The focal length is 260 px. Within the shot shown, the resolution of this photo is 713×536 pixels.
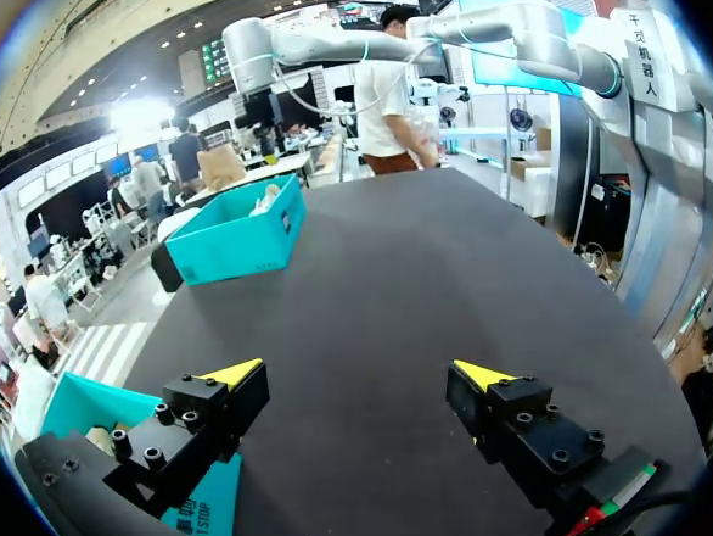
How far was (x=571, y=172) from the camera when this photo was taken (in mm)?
1381

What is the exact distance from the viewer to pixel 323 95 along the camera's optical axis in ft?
18.872

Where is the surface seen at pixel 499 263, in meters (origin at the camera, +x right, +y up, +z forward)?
(0.280, 0.008, 0.450)

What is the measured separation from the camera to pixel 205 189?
7.662 ft

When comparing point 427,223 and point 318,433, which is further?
point 427,223

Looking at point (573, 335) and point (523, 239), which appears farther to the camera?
point (523, 239)

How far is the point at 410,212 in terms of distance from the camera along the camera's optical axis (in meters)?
0.705

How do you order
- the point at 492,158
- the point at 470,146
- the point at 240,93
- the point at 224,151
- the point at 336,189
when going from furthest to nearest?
the point at 470,146 → the point at 492,158 → the point at 224,151 → the point at 336,189 → the point at 240,93

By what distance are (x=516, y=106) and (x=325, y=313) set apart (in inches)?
159.90

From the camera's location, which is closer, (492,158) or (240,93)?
(240,93)

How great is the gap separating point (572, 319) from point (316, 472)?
417 millimetres

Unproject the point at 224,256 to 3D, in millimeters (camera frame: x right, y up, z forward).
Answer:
(-305, 26, 540)

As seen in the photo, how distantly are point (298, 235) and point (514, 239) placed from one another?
56.0 cm

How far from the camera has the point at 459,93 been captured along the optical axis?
2.332 metres

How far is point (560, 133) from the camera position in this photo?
4.092ft

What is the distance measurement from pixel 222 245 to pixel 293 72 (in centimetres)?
724.7

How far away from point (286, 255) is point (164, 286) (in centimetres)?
126.8

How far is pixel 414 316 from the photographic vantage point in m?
0.386

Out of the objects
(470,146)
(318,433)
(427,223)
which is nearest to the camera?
(318,433)

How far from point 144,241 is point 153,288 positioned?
8.972 feet

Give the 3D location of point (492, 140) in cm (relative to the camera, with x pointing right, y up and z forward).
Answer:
(228.9, 215.0, 353.2)

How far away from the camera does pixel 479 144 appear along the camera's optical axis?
13.118 feet

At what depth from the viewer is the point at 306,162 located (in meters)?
2.111
